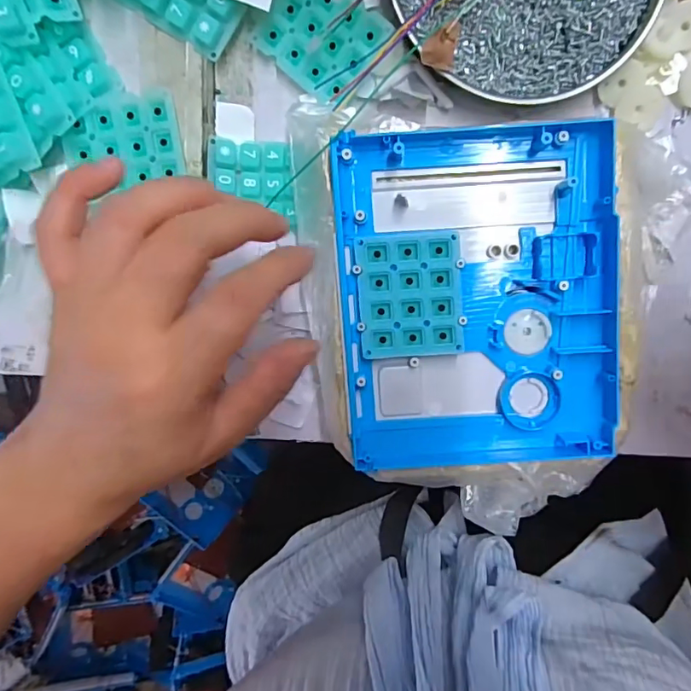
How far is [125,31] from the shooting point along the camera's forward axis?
0.260 metres

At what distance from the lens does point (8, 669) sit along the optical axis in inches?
27.89

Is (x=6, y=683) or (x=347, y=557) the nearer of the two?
(x=347, y=557)

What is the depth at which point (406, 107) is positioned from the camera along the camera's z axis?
26.2 cm

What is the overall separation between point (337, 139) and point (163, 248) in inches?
3.88

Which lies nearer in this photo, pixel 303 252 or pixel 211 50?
pixel 303 252

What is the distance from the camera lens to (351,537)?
1.131 ft

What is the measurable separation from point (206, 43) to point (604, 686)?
0.343 metres

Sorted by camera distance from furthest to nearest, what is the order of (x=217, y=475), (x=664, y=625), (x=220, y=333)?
(x=217, y=475), (x=664, y=625), (x=220, y=333)

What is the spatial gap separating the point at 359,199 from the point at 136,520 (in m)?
0.531

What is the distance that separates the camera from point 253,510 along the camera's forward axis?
0.715 m

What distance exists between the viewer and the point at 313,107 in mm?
246

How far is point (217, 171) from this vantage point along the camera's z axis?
26.5 cm

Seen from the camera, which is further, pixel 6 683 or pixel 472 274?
pixel 6 683

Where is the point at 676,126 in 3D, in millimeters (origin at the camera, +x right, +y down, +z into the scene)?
(182, -120, 250)

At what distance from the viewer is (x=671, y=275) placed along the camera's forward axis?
25.9cm

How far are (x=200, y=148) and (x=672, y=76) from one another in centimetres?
24.9

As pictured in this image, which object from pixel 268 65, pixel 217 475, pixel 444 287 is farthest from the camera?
pixel 217 475

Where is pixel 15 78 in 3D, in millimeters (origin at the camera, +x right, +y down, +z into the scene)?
(-148, -122, 242)

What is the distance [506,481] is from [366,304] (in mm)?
119

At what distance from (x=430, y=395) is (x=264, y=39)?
20.4cm

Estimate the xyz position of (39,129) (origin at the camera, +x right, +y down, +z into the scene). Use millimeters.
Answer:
(-141, -102, 248)

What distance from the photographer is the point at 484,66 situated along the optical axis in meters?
0.249
